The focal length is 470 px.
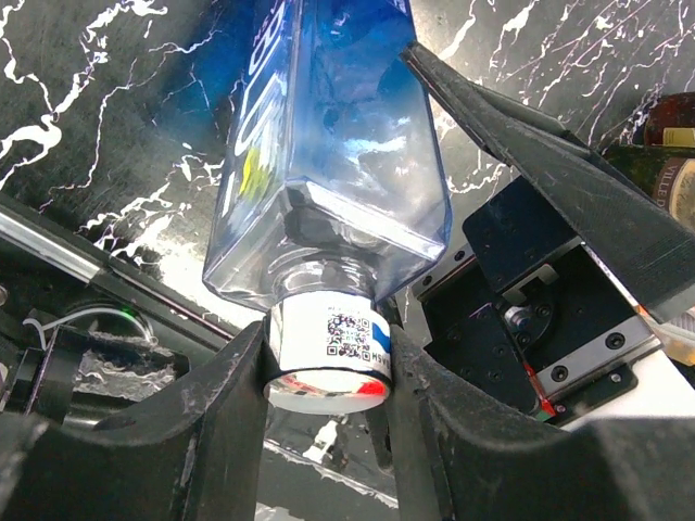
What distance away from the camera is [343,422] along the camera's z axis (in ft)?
1.449

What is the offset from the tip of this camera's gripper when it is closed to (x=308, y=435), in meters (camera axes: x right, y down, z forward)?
(-0.029, 0.142, 0.279)

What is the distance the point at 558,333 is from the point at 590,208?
0.049 meters

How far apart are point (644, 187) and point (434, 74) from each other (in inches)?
13.73

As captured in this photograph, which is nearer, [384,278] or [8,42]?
[384,278]

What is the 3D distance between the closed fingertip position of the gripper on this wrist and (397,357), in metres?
0.032

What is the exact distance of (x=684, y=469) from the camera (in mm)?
44

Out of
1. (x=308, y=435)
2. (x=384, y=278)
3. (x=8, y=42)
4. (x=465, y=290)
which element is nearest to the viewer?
(x=384, y=278)

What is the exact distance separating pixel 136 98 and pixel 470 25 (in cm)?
26.5

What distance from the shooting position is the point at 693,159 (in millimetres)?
403

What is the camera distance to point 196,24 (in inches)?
11.81

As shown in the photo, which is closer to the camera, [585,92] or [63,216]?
[63,216]

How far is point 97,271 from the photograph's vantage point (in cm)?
31.4

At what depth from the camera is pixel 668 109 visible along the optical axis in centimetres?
48.4

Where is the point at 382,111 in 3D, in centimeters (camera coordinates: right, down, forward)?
(1.2, -5.2, 16.6)

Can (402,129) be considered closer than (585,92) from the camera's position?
Yes

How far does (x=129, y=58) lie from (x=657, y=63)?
49.7 centimetres

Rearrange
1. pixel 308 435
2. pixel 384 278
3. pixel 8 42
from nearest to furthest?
pixel 384 278 < pixel 8 42 < pixel 308 435

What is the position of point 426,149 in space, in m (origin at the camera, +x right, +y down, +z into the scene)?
(0.027, -0.038, 0.163)

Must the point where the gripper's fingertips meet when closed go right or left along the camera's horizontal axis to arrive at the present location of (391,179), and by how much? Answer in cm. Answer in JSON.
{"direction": "right", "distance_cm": 2.1}

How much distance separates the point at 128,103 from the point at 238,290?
20.2 cm

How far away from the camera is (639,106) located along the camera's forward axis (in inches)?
19.26

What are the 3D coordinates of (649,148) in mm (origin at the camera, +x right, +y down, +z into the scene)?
(284, -106, 446)

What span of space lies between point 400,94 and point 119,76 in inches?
8.16

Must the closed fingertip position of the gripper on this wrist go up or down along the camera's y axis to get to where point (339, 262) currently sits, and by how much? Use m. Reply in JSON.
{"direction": "up", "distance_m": 0.019}

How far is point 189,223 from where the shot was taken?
1.088 ft

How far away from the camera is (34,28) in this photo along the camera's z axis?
265mm
